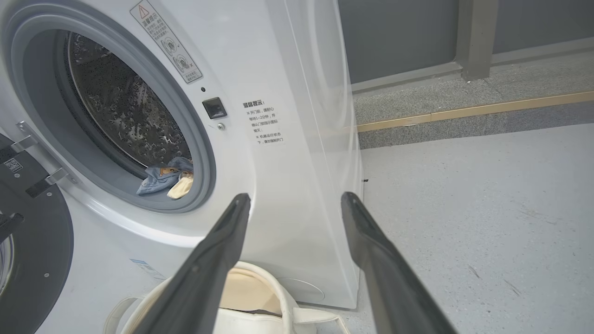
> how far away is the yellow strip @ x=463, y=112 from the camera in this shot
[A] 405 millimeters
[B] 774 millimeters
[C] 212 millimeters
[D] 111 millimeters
B
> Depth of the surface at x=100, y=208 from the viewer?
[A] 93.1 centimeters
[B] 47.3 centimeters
B
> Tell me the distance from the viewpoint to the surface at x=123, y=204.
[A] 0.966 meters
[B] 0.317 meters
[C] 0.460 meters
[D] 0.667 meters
C
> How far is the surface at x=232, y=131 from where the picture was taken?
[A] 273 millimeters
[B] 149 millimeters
A
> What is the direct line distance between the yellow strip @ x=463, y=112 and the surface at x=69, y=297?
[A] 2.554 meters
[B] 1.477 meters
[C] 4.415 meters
B
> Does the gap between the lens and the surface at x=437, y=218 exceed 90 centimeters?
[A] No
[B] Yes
A
